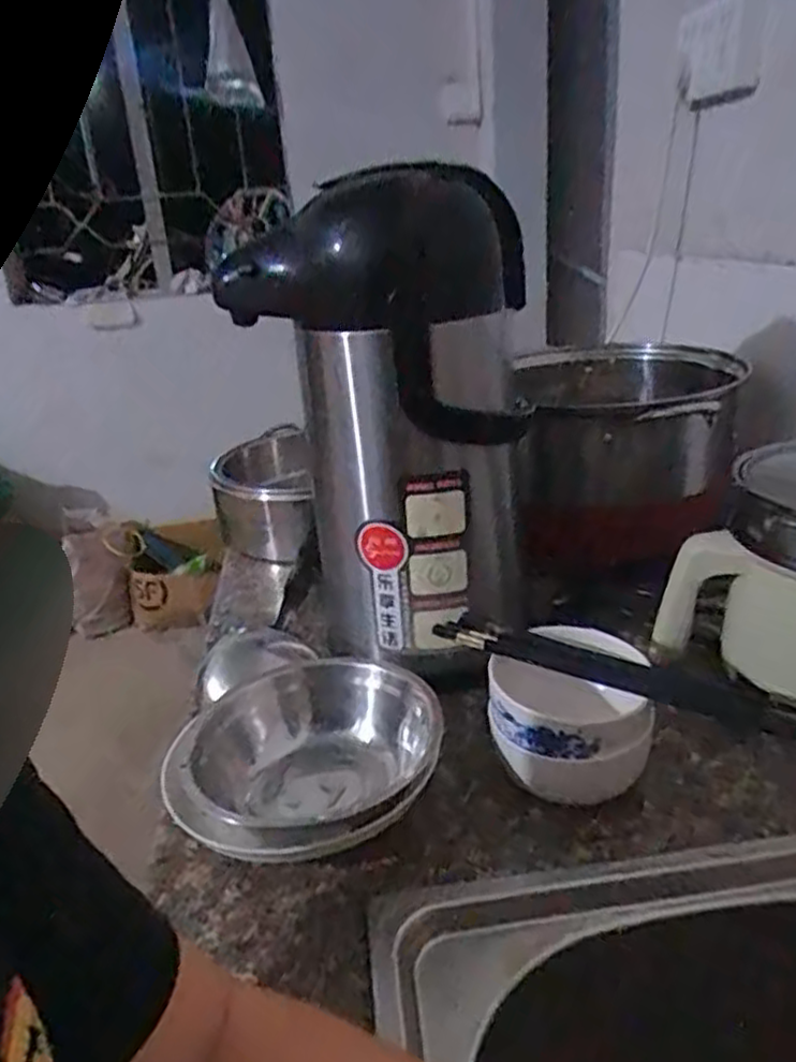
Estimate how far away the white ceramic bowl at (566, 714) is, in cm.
49.5
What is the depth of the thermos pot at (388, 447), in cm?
59.6
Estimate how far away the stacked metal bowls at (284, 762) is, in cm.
50.2
